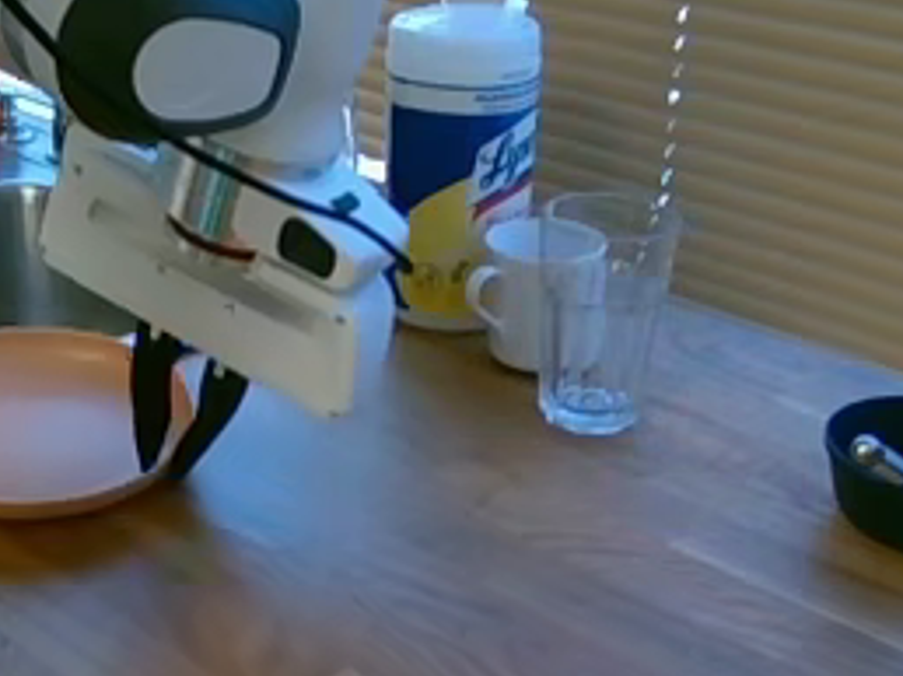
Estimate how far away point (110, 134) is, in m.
0.574
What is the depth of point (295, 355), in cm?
69.9
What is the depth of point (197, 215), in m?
0.658
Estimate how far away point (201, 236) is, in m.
0.682
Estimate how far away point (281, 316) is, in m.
0.696
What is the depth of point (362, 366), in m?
0.681
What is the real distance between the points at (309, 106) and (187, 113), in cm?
7.9
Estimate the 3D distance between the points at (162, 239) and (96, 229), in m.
0.040
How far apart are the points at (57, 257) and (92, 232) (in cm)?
3.0
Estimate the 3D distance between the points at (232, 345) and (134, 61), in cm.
19.4
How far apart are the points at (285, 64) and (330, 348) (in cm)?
14.9
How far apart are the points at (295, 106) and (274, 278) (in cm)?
8.4
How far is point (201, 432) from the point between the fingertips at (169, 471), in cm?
4.8
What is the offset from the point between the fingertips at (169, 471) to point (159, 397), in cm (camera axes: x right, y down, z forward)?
-0.1, -3.9, -3.5
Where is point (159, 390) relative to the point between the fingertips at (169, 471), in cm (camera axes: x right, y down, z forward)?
-0.1, -4.3, -3.7
